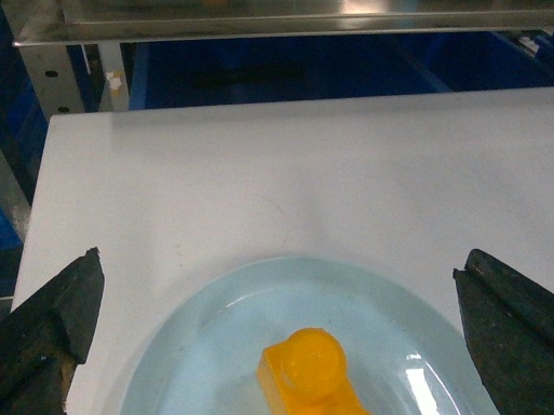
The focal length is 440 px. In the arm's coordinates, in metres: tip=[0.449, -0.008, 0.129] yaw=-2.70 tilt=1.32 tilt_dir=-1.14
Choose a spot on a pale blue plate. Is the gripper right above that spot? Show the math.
Pale blue plate: pixel (199, 339)
Going straight down, the gripper lands: below the image
Error right in the image: about -0.027 m
Error up in the image: about 0.047 m
Image right, in the arm's axes = (cos(yaw), sin(yaw)) = (cos(-2.70), sin(-2.70)) = (-0.904, -0.427)
Image up, in the arm's axes = (-sin(yaw), cos(yaw)) = (0.427, -0.904)
Move = error right * image right + error up * image up = -0.027 * (-0.904, -0.427) + 0.047 * (0.427, -0.904) = (0.044, -0.031) m
Target = tip + move = (0.449, -0.008) + (0.044, -0.031) = (0.493, -0.039) m
Distance to move = sqrt(0.044^2 + (-0.031)^2) = 0.054 m
Lined up (within 0.02 m)? 0.054 >= 0.02, so no
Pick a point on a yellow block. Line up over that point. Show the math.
Yellow block: pixel (316, 382)
Going straight down, the gripper lands: below the image
Error right in the image: about 0.022 m
Error up in the image: about 0.007 m
Image right, in the arm's axes = (cos(yaw), sin(yaw)) = (cos(-2.70), sin(-2.70)) = (-0.904, -0.427)
Image up, in the arm's axes = (-sin(yaw), cos(yaw)) = (0.427, -0.904)
Move = error right * image right + error up * image up = 0.022 * (-0.904, -0.427) + 0.007 * (0.427, -0.904) = (-0.017, -0.016) m
Target = tip + move = (0.449, -0.008) + (-0.017, -0.016) = (0.432, -0.024) m
Distance to move = sqrt((-0.017)^2 + (-0.016)^2) = 0.023 m
Already lined up (within 0.02 m)? 0.023 >= 0.02, so no
